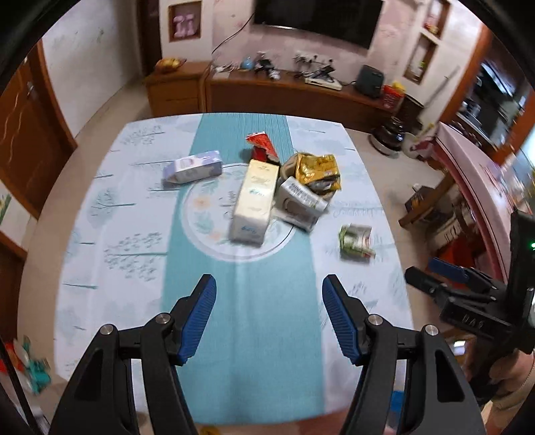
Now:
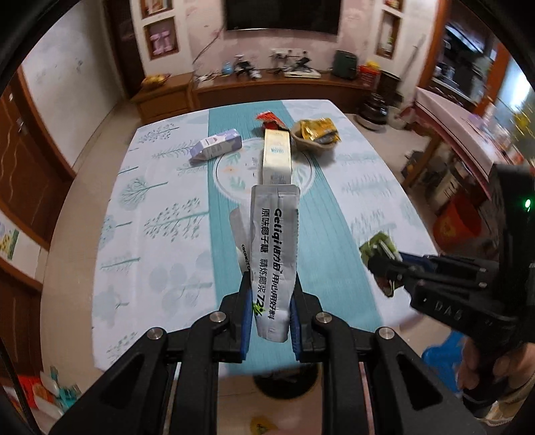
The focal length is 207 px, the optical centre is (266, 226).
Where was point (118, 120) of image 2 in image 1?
[129, 97]
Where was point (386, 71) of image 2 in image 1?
[411, 96]
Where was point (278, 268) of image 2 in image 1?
moved
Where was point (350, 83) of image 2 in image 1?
[371, 101]
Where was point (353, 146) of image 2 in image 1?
[354, 191]
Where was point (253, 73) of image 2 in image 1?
[272, 73]
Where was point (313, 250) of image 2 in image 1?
[270, 324]
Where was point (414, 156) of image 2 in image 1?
[421, 191]
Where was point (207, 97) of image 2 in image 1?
[219, 91]
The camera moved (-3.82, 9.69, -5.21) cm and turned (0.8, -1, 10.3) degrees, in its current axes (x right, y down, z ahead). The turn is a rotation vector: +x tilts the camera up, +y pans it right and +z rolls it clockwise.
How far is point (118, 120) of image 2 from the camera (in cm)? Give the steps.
In image 1: (129, 97)
Lens distortion: too large to triangulate
Depth ≈ 190.5 cm
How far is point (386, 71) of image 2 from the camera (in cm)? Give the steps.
In image 1: (411, 96)
Lens distortion: too large to triangulate
Depth ≈ 147.2 cm
